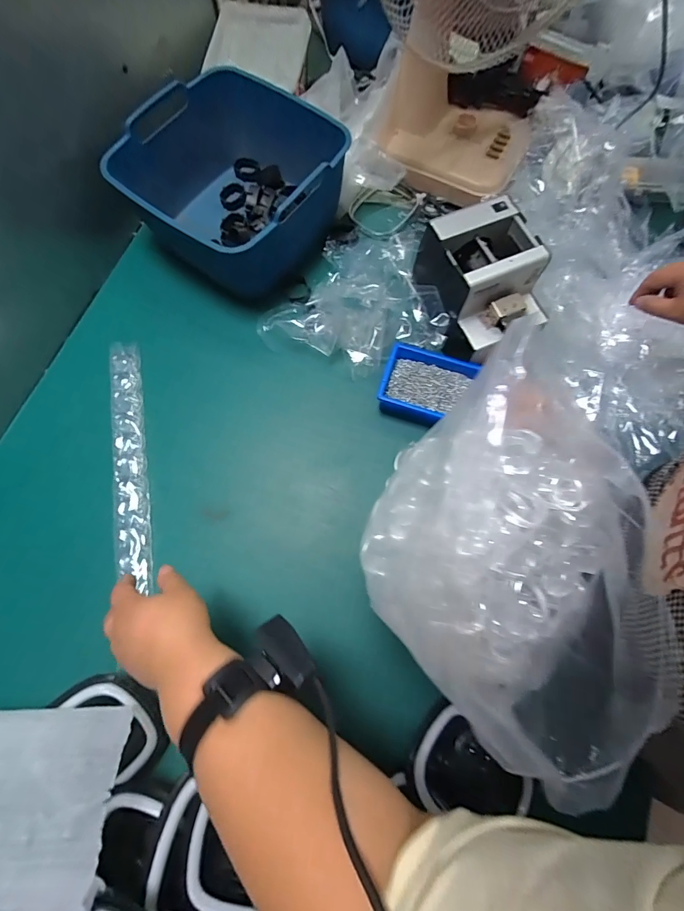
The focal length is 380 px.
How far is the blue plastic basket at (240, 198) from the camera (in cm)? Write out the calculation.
Edge pixels: (128, 117), (321, 245)
True size ≈ 36.9 cm
Size in the image = √((321 - 128)² + (245 - 117)²) = 232 px
Depth = focal length · true size / size in the image = 380 · 36.9 / 232 = 60.4 cm
